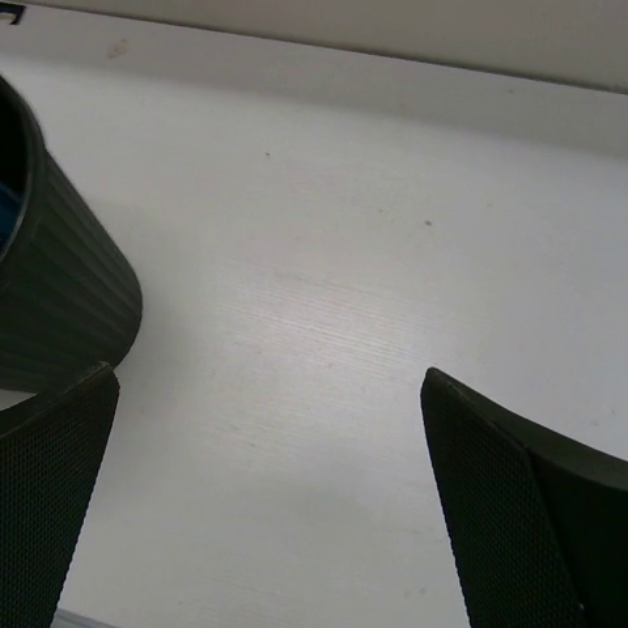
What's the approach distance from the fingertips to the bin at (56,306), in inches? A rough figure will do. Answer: Something like 7 in.
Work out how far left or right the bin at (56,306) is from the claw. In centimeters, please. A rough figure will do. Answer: My estimate is 17 cm left.
